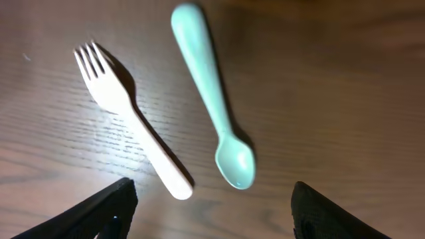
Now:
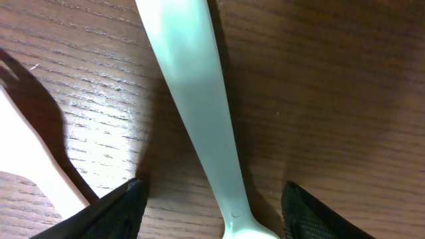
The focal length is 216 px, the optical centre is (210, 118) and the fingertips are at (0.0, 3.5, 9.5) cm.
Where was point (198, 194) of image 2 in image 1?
[203, 124]
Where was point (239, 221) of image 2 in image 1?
[225, 137]
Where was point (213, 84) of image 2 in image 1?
[209, 65]
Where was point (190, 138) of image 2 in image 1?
[199, 92]
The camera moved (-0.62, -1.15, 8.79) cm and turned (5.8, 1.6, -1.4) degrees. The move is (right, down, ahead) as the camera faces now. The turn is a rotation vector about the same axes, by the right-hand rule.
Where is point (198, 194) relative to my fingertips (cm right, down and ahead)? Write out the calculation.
Same point in image 1: (203, 124)
Lens distortion: small
Without the rotation = (203, 124) rotated by (-5.8, -1.6, 1.4) degrees = (196, 146)
Shift in y = 146 - 194 = -48 px
Pixels from centre = 146 - 118 = 28 px
Depth = (focal length * move down - pixels from centre * move ahead) / shift = (216 * (-1.15) - 28 * 8.79) / (-48) = (-248.4 - 246.12) / (-48) = -494.52 / (-48) = 10.3 cm
Right of the camera = (x - centre x) * depth / focal length = (198 - 210) * 10.3 / 216 = -0.6 cm
Down from the camera = (y - centre y) * depth / focal length = (194 - 118) * 10.3 / 216 = 3.6 cm
From the fingertips = (right, down, depth) - fingertips = (-0.6, 3.6, 10.3) - (0.0, 3.5, 9.5) = (-0.6, 0.1, 0.8) cm
Between the fingers? maybe
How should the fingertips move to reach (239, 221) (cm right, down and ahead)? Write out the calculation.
Same point in image 1: (225, 137)
Lens distortion: small
Without the rotation = (225, 137) rotated by (-5.8, -1.6, 1.4) degrees = (218, 160)
Shift in y = 160 - 221 = -61 px
Pixels from centre = 160 - 118 = 42 px
Depth = (focal length * move down - pixels from centre * move ahead) / shift = (216 * (-1.15) - 42 * 8.79) / (-61) = (-248.4 - 369.18) / (-61) = -617.58 / (-61) = 10.1 cm
Right of the camera = (x - centre x) * depth / focal length = (239 - 210) * 10.1 / 216 = 1.4 cm
Down from the camera = (y - centre y) * depth / focal length = (221 - 118) * 10.1 / 216 = 4.8 cm
From the fingertips = (right, down, depth) - fingertips = (1.4, 4.8, 10.1) - (0.0, 3.5, 9.5) = (1.4, 1.3, 0.6) cm
Between the fingers? maybe
